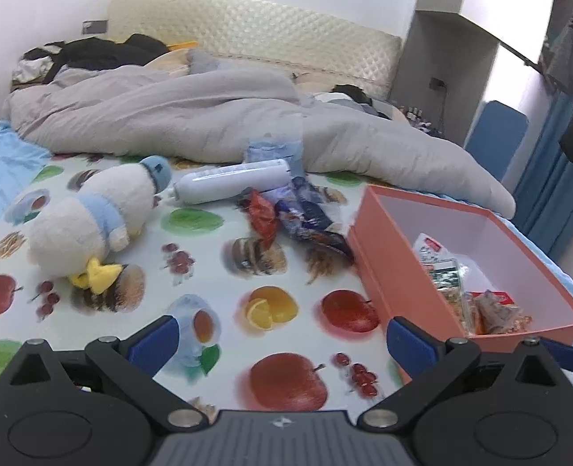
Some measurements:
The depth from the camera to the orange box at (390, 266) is 43.5 centimetres.
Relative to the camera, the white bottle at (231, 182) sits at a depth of 59.3 centimetres.
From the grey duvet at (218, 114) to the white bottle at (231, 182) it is 25.9 centimetres.
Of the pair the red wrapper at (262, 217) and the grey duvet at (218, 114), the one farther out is the grey duvet.
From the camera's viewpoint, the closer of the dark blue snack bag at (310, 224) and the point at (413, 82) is the dark blue snack bag at (310, 224).
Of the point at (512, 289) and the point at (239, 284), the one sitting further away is the point at (512, 289).
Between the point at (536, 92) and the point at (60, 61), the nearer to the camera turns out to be the point at (60, 61).
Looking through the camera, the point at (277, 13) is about 162.6 centimetres away.
